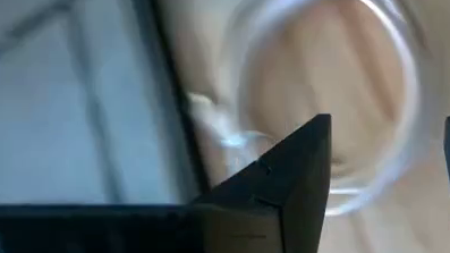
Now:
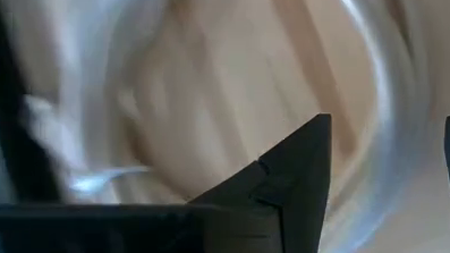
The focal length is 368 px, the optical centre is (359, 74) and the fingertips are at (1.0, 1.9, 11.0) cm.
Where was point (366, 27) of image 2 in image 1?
[403, 47]
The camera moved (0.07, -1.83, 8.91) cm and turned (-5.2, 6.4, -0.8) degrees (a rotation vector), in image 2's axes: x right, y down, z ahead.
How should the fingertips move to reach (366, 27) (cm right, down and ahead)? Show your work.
In image 1: (403, 47)
Lens distortion: small
With the camera's turn undone = (403, 47) rotated by (5.2, -6.4, 0.8) degrees = (363, 14)
Shift in y = 14 − 27 = -13 px
Pixels from centre = 14 − 74 = -60 px
Depth = (focal length × move down − pixels from centre × move ahead) / shift = (368 × (-1.83) − (-60) × 8.91) / (-13) = (-673.44 − (-534.6)) / (-13) = -138.84 / (-13) = 10.7 cm
Right of the camera = (x − centre x) × depth / focal length = (366 − 359) × 10.7 / 368 = 0.2 cm
Down from the camera = (y − centre y) × depth / focal length = (27 − 74) × 10.7 / 368 = -1.4 cm
From the fingertips = (right, down, depth) − fingertips = (0.2, -1.4, 10.7) − (1.0, 1.9, 11.0) = (-0.8, -3.3, -0.3) cm
Would closing now pinch that exact spot? no
